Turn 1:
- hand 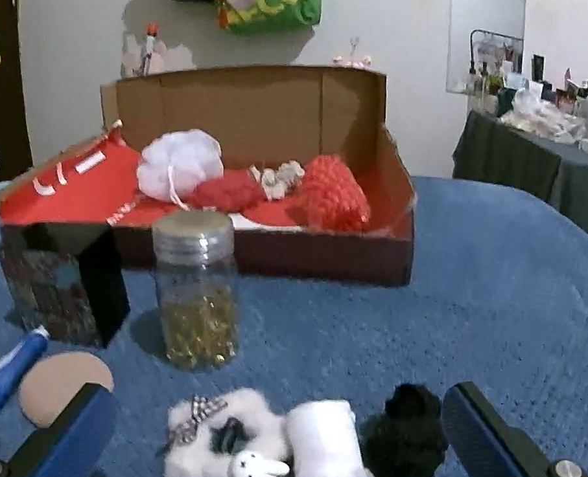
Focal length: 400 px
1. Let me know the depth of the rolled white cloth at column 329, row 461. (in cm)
about 13.1 cm
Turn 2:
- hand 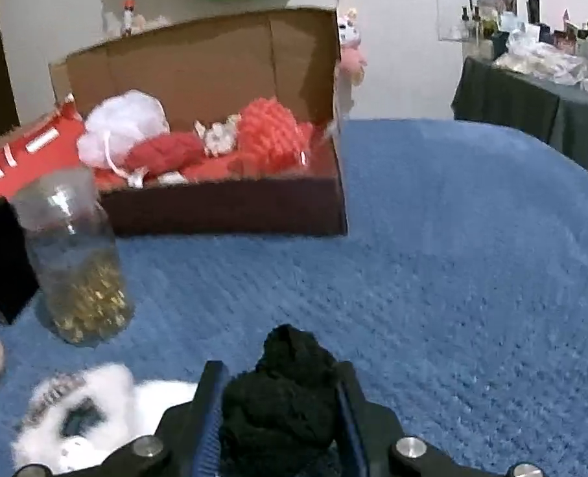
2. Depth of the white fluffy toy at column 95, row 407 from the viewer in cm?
about 12.5 cm
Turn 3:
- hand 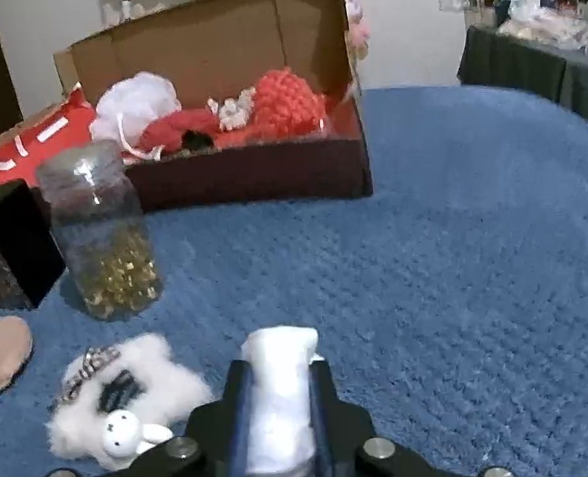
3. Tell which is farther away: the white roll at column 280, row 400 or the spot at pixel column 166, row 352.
the spot at pixel column 166, row 352
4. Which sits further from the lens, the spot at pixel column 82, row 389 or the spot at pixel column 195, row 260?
the spot at pixel column 195, row 260
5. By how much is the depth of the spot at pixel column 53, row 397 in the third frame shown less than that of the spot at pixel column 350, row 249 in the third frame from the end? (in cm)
12.8 cm
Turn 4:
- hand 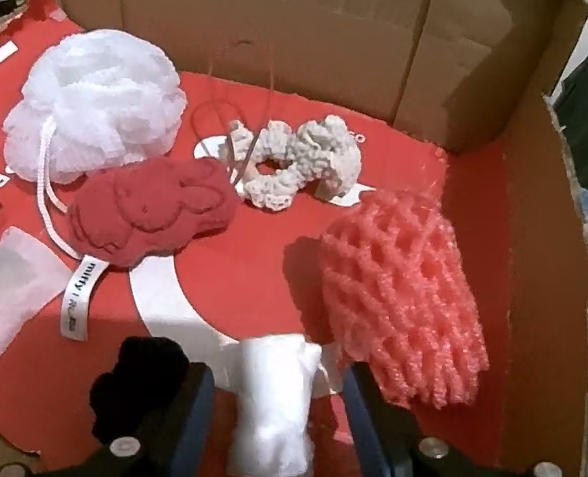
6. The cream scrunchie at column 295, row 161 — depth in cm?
about 19.6 cm
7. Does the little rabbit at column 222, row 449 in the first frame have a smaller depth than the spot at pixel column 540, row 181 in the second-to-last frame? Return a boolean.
true
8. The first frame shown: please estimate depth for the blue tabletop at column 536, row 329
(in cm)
about 23.1 cm
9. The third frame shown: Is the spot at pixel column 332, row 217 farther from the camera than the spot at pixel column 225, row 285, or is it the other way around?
the spot at pixel column 332, row 217
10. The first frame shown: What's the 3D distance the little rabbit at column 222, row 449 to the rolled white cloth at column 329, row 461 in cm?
about 4.5 cm
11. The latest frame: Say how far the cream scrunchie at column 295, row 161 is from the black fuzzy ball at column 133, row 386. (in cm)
about 13.2 cm
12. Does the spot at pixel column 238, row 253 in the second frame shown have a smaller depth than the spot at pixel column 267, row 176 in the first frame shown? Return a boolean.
true
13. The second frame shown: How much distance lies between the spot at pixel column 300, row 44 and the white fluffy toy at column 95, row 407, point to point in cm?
about 40.9 cm
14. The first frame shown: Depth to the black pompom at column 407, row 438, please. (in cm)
about 13.5 cm
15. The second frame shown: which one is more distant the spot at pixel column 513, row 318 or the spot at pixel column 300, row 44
the spot at pixel column 300, row 44
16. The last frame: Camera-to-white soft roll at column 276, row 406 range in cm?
about 11.4 cm
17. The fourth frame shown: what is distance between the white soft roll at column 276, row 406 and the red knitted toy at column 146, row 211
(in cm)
about 8.9 cm
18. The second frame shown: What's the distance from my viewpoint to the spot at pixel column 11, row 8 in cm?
about 117.8 cm
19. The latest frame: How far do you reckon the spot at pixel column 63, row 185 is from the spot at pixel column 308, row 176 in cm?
about 12.9 cm
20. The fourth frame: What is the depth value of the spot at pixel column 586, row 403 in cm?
about 7.3 cm
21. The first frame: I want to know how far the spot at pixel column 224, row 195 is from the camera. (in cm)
about 36.6 cm
